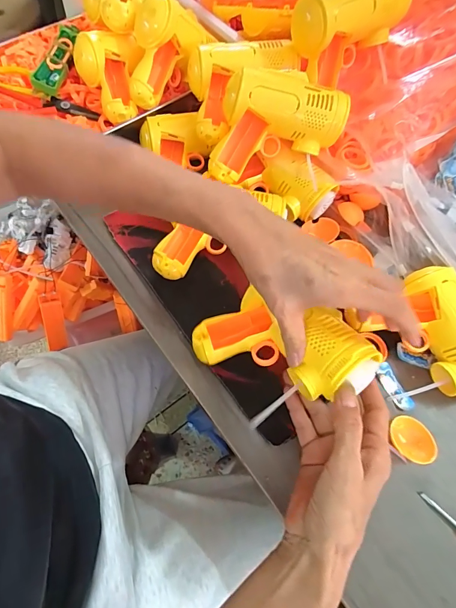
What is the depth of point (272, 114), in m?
0.367
